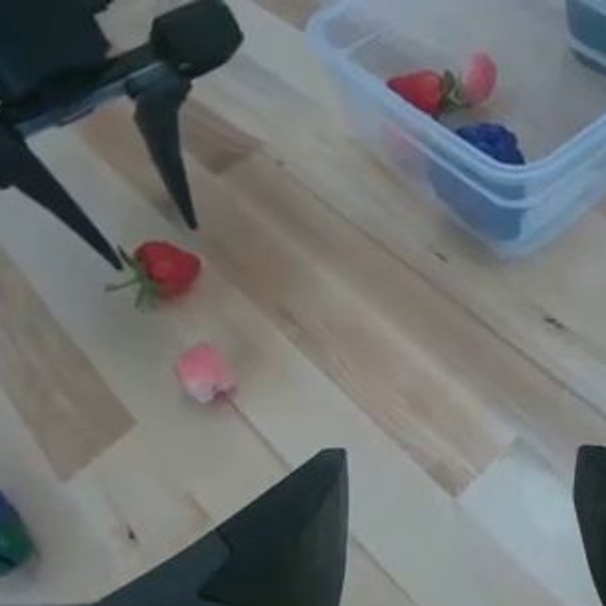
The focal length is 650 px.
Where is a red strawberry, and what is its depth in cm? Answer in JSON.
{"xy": [424, 88], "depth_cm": 38.9}
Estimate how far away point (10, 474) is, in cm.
33.1
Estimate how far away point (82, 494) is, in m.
0.320
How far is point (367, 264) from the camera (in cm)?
36.7
